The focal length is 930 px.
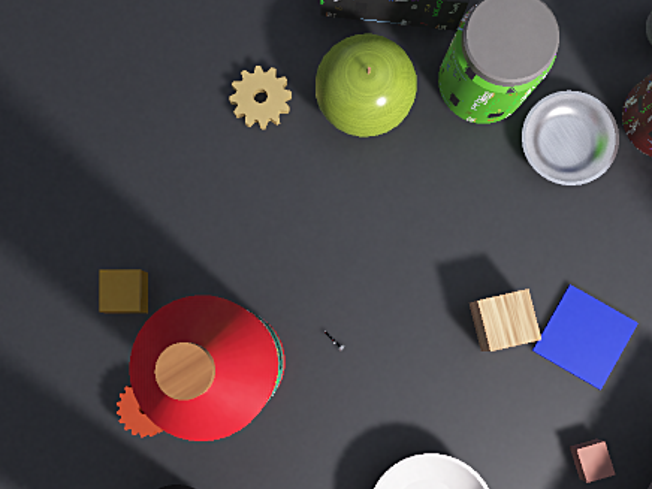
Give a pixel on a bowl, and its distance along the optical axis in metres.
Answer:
[570, 138], 0.811 metres

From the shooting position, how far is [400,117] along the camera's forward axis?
76.4cm

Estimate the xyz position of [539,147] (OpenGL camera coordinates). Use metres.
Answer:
(0.182, 0.083, -0.809)

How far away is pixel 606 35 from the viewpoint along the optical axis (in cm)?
82.5

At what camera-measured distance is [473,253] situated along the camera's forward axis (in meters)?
0.803

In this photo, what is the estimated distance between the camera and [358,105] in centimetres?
74.4

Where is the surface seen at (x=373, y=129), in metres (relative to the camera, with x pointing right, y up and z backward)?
(0.038, 0.093, -0.762)

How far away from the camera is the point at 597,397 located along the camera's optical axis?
0.792m

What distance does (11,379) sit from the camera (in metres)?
0.785

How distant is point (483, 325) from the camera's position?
75.6 cm

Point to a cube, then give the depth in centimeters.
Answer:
(504, 320), 75.6 centimeters

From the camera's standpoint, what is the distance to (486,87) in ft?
2.339
